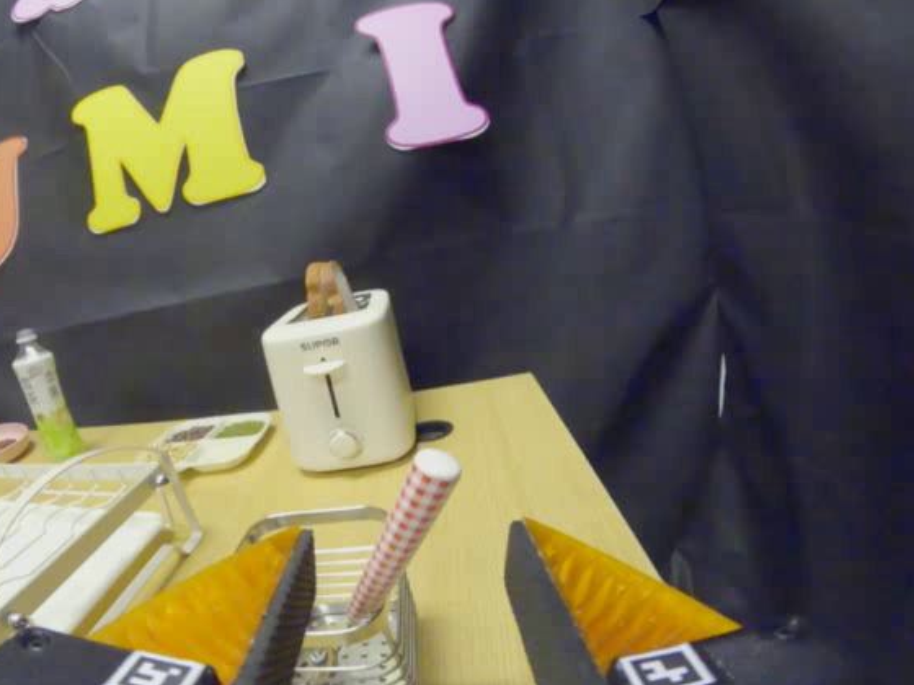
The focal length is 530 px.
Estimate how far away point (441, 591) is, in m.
0.28
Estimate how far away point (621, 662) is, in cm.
6.3
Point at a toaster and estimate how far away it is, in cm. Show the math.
Position in the image: (340, 382)
Edges: (274, 396), (406, 364)
Apparent size = sqrt((406 - 274)^2 + (396 - 364)^2) = 136 px
Real size ≈ 13.0 cm
Distance = focal length * real size / apparent size = 530 * 13.0 / 136 = 50.7 cm
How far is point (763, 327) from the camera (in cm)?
64.3
